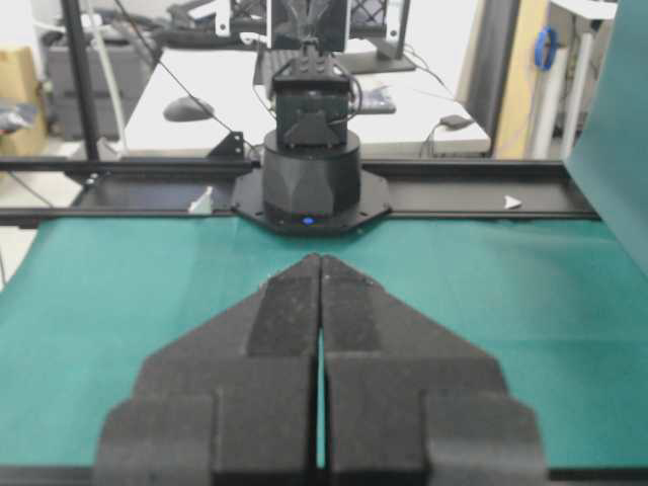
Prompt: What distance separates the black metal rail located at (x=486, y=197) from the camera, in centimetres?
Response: 89.0 cm

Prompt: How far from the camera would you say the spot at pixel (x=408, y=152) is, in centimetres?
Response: 111.1 cm

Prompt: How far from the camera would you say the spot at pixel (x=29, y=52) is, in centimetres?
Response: 309.0 cm

